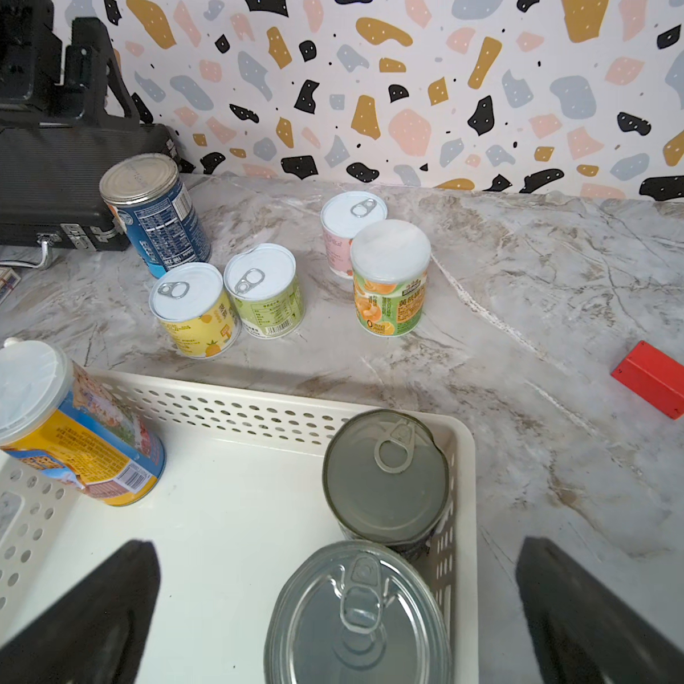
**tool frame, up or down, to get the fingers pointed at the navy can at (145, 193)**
Move the gripper up.

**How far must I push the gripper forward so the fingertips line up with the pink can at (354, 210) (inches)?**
The pink can at (354, 210) is 15.3 inches ahead.

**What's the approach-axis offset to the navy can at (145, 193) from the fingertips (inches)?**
Close to 14.2 inches.

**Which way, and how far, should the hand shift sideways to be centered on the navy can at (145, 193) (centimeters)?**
Best guess: 20.9 centimeters left.

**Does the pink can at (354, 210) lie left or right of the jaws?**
Pretty sure it's right.

